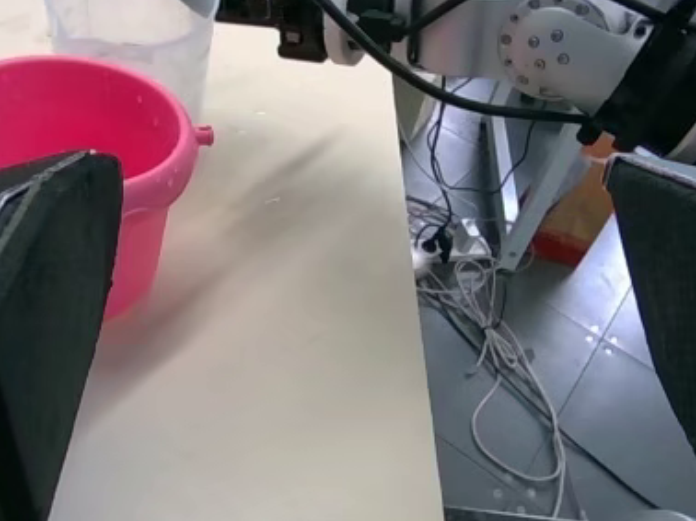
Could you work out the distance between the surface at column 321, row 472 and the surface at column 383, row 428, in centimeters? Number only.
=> 4.0
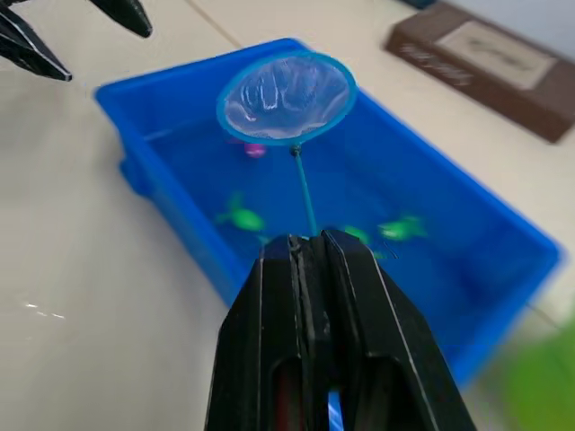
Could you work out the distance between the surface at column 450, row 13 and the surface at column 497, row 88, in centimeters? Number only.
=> 19.3
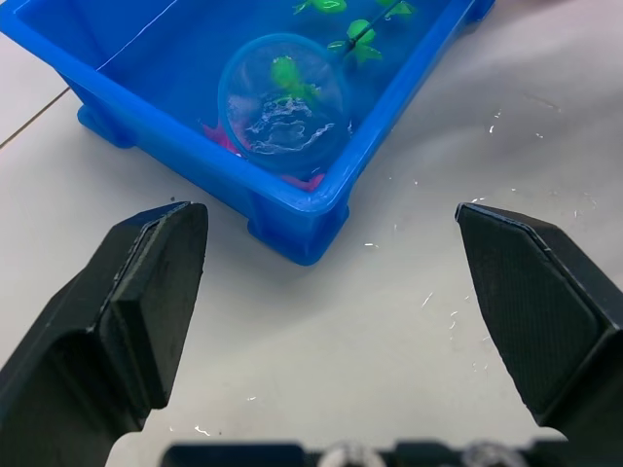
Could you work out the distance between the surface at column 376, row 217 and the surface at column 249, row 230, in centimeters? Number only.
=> 8.0
